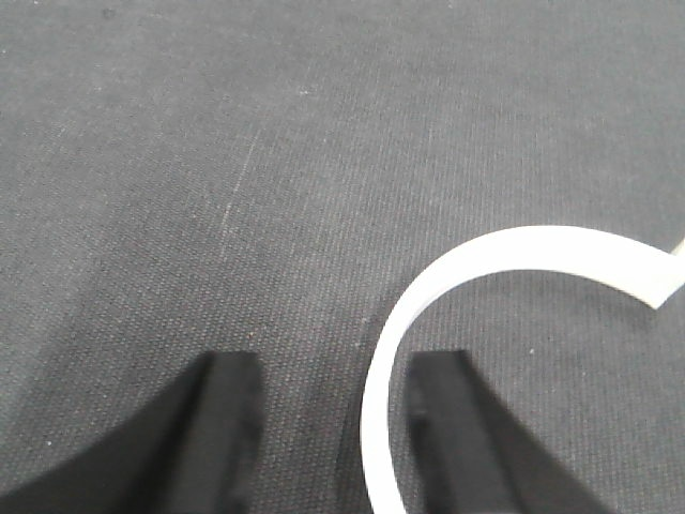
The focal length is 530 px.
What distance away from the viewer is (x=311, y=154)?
26.4 centimetres

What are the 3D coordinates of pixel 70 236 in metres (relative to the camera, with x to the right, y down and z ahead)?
(-0.113, 0.001, 0.228)

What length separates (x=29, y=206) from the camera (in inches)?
9.25

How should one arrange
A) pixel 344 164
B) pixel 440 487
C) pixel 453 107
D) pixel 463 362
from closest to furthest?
pixel 440 487
pixel 463 362
pixel 344 164
pixel 453 107

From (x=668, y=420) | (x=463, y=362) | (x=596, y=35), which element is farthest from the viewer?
(x=596, y=35)

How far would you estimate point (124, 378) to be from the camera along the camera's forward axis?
7.78 inches

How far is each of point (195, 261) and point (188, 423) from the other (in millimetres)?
150

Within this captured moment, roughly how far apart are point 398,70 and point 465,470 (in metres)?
0.264

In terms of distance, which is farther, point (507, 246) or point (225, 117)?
point (225, 117)

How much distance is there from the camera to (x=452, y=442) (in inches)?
3.05

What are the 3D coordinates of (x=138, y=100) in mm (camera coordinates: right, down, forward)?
(-100, -69, 274)

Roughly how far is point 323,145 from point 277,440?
0.143 meters

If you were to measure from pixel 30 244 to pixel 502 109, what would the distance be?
244 millimetres

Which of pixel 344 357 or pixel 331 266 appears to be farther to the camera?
pixel 331 266

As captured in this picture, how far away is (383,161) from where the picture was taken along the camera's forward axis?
0.874 ft

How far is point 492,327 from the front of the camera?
0.223m

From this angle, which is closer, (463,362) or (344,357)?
(463,362)

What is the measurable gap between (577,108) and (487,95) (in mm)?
51

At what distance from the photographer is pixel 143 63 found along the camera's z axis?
11.39 inches

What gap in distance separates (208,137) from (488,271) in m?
0.150

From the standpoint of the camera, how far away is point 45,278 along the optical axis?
0.217 meters

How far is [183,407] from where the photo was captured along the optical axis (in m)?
0.086

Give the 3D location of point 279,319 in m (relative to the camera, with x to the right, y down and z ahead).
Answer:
(-0.021, 0.035, 0.217)
